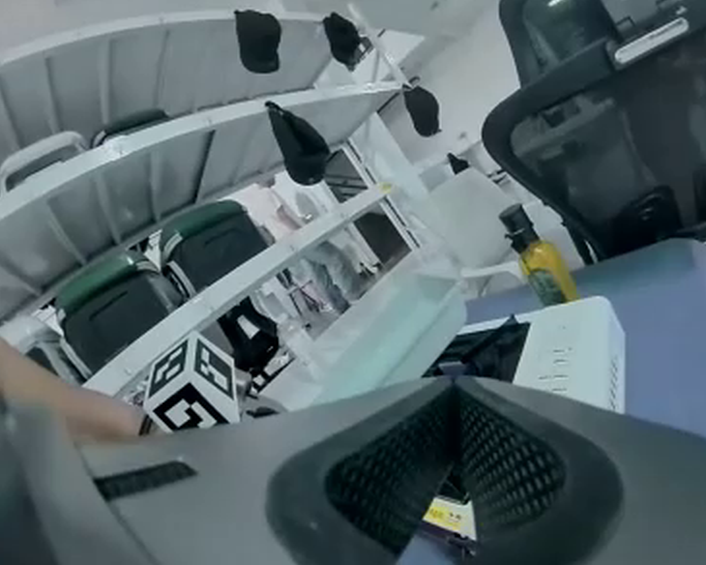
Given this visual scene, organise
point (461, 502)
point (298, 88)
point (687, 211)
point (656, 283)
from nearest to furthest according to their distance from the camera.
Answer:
point (461, 502) < point (656, 283) < point (687, 211) < point (298, 88)

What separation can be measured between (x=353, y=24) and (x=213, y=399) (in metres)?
1.379

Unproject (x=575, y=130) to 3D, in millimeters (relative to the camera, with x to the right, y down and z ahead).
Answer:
(288, -204, 278)

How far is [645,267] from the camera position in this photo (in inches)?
11.17

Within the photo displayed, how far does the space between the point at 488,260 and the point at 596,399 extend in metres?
1.009

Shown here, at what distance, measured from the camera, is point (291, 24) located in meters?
1.010

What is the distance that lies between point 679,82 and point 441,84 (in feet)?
15.381

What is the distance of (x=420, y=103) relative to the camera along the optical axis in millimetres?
1215

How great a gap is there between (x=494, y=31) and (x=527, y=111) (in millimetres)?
4685

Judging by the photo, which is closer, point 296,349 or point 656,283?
point 656,283

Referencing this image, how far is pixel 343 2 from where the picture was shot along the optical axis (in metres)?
1.976

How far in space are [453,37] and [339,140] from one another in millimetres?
3574

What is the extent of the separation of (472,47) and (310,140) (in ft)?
14.116

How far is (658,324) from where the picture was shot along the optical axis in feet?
0.700

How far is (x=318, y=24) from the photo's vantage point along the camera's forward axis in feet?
3.542

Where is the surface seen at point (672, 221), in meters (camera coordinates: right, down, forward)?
(0.572, -0.094, 0.314)

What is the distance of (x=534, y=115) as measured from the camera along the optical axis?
28.6 centimetres

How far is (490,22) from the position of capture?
9.627 ft

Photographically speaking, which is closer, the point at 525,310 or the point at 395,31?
the point at 525,310

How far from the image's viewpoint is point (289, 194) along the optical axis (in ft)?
13.020

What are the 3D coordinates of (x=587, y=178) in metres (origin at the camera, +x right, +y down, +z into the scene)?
(0.356, -0.157, 0.333)

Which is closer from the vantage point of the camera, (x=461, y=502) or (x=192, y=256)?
(x=461, y=502)

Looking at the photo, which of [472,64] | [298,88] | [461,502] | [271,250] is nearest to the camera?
[461,502]
